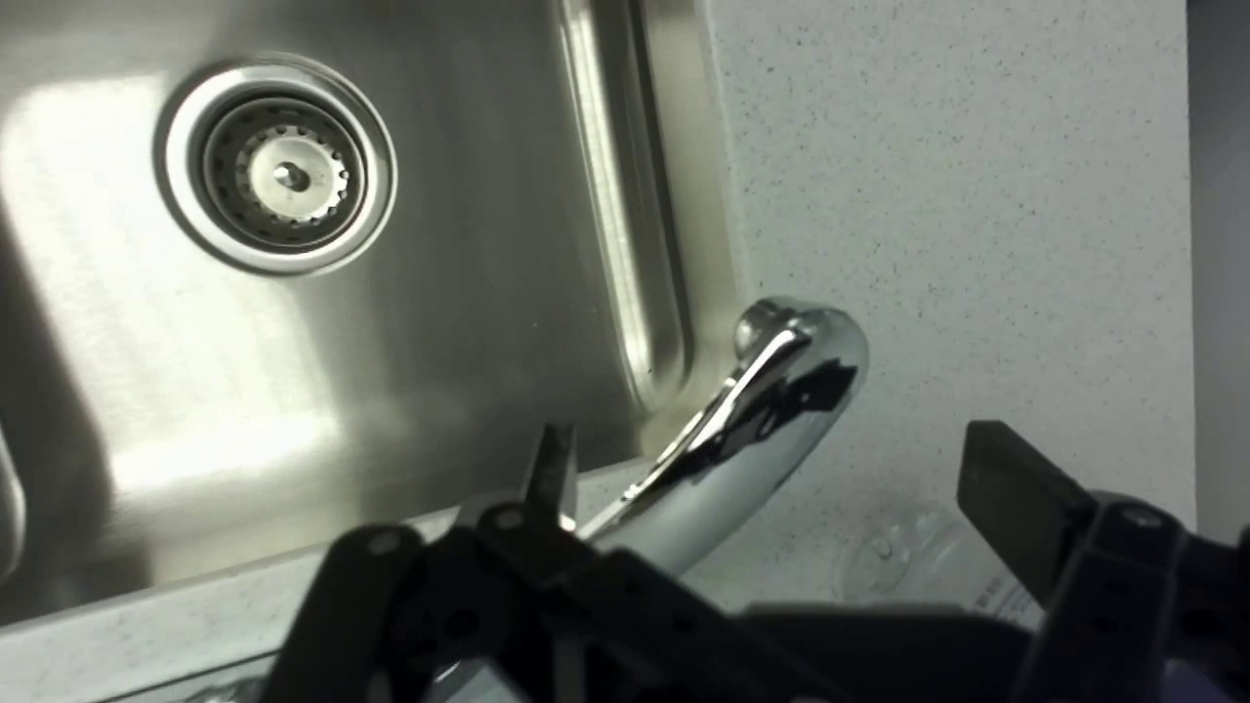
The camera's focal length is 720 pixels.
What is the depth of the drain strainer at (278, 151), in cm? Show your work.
Actual size ~ 11.4 cm
Opposite edges: (278, 62), (278, 272)
Apparent size = 272 - 62 = 210 px
Distance from the camera = focal length * actual size / apparent size = 720 * 11.4 / 210 = 39.1 cm
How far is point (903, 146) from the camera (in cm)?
32.0
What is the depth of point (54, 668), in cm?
25.6
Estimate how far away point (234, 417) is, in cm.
40.6
